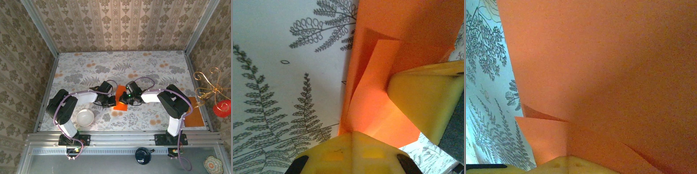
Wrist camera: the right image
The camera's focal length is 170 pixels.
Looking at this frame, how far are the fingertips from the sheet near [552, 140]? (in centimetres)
1.6 centimetres
